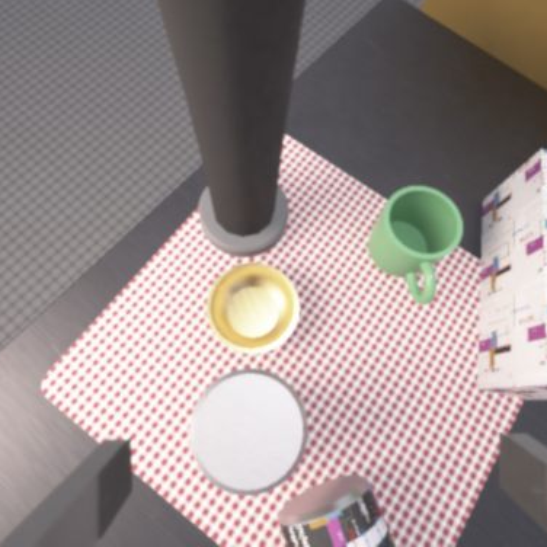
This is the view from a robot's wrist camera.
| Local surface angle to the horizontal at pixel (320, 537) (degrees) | 21 |
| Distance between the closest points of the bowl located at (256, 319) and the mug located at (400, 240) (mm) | 89 |
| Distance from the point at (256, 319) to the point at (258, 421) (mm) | 135 |
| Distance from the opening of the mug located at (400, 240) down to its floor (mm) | 59 |
